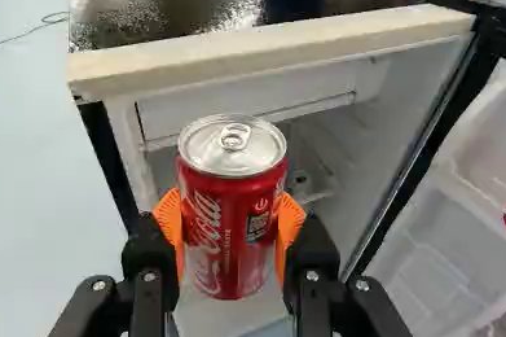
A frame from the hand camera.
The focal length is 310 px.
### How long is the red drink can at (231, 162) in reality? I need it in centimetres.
Best guess, 11.5 cm.

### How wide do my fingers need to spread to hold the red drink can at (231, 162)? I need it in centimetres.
5.1 cm wide.

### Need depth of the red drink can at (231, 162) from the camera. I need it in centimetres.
About 15.4 cm.

